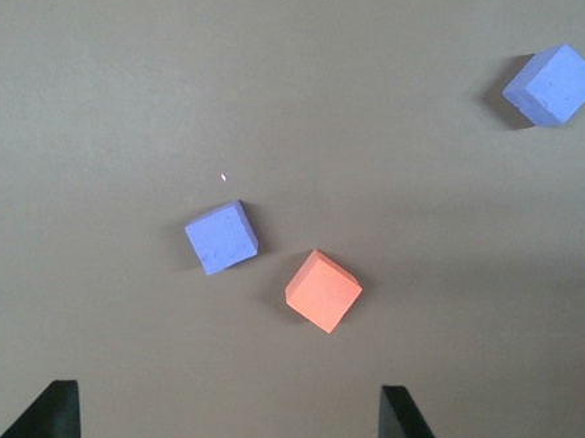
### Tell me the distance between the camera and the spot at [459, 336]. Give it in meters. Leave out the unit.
0.641

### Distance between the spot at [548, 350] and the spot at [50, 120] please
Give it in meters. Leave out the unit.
0.669

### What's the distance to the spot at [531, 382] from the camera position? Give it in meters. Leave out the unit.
0.652

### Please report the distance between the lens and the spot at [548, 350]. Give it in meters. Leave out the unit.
0.647

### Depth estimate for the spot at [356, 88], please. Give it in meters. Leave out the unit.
0.599

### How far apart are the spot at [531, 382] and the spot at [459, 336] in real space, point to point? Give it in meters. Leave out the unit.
0.111

